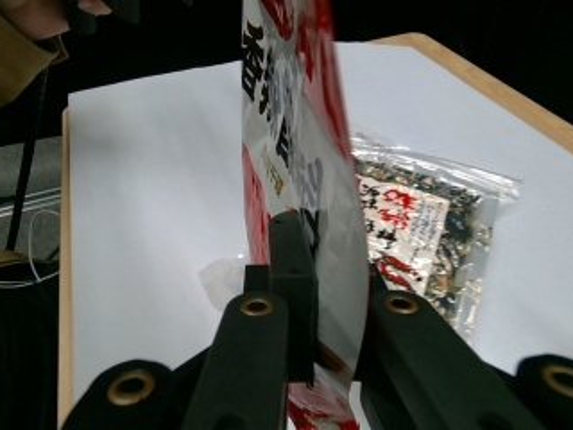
- Determine whether the bag at x=298, y=135 is positioned farther from the camera than pixel x=85, y=178. Return a boolean.
= False
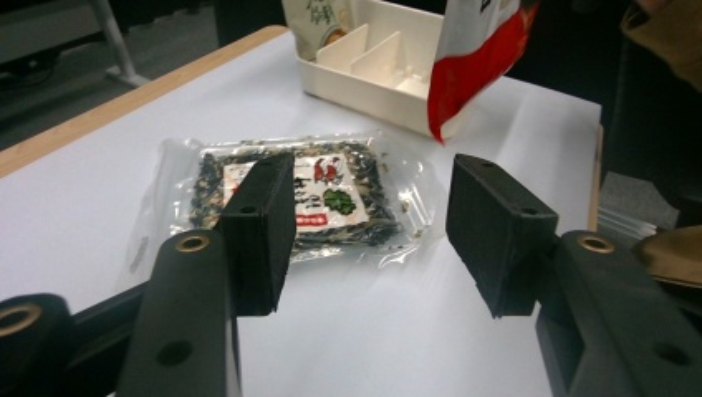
- Determine whether pixel x=383, y=217 is positioned farther from the camera than pixel x=161, y=32. Return a boolean.
= False
